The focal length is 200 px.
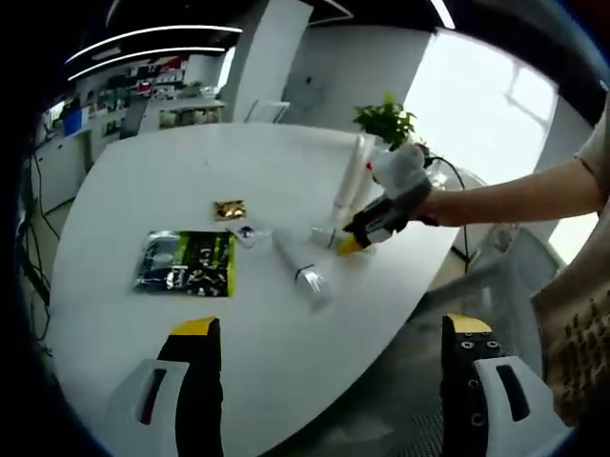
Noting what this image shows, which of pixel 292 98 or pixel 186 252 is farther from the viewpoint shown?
pixel 292 98

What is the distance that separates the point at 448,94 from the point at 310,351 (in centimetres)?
265.0

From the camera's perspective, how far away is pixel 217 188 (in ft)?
1.282

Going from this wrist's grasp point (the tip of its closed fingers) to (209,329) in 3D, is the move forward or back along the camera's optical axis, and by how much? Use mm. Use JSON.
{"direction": "back", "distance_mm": 39}

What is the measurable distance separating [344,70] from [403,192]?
3000 millimetres

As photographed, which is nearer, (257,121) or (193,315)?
(193,315)

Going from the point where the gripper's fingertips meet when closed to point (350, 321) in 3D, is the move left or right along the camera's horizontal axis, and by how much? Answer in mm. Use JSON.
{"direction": "right", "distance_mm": 36}

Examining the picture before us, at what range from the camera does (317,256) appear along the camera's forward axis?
325 millimetres

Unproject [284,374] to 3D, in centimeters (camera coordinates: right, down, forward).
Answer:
(-4.2, 14.7, 17.0)

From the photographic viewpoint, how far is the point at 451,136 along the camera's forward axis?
1.780 m

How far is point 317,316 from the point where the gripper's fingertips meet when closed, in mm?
128

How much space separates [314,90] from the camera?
101.49 inches

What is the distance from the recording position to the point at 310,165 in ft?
2.119

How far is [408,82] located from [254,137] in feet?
7.304

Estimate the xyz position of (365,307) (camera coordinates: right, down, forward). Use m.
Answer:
(0.058, 0.106, 0.270)

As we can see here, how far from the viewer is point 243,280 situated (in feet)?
0.812

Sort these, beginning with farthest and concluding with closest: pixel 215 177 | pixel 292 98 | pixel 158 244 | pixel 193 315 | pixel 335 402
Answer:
1. pixel 292 98
2. pixel 215 177
3. pixel 158 244
4. pixel 193 315
5. pixel 335 402

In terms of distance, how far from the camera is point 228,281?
237mm

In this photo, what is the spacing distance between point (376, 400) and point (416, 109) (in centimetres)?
266.3

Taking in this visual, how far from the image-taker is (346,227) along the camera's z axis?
1.181 feet

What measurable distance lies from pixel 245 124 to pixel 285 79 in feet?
6.721

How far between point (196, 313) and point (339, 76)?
3172 millimetres

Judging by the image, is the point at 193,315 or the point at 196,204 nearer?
the point at 193,315

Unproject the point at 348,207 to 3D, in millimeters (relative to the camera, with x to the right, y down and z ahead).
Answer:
(49, -56, 420)

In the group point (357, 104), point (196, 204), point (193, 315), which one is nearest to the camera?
point (193, 315)

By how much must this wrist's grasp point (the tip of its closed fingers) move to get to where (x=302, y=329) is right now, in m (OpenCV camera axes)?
(-0.024, 0.064, 0.096)

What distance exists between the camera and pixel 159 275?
19.6cm
